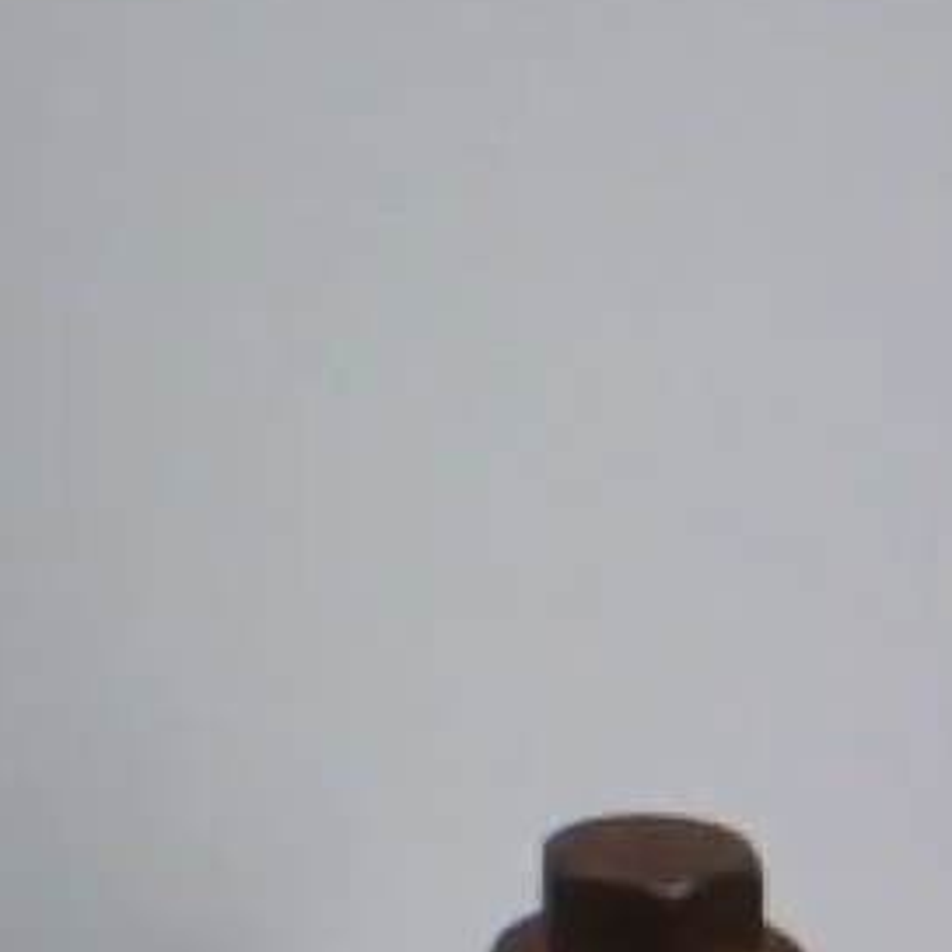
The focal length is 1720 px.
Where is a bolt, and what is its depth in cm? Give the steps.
Location: (645, 894)
Edges: (544, 897), (761, 897)
Apparent size = 761 - 544 = 217 px
True size ≈ 1.3 cm
Depth = focal length * true size / apparent size = 1720 * 1.3 / 217 = 10.3 cm
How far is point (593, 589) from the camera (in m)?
0.688
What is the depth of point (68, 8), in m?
0.746
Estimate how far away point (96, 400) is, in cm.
77.2
